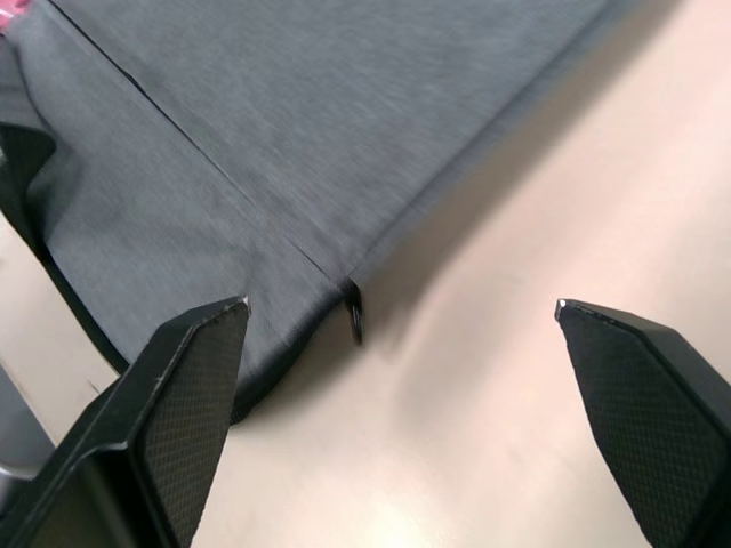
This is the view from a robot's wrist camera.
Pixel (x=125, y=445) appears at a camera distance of 5.6 cm.
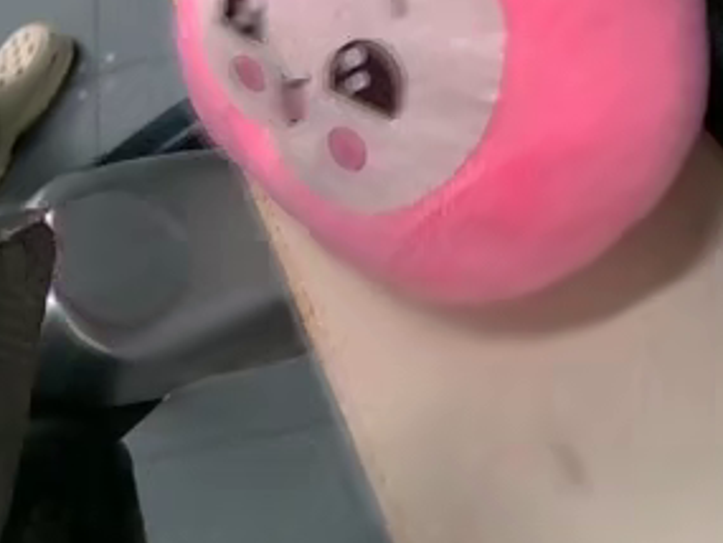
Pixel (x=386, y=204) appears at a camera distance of 15.0 cm.
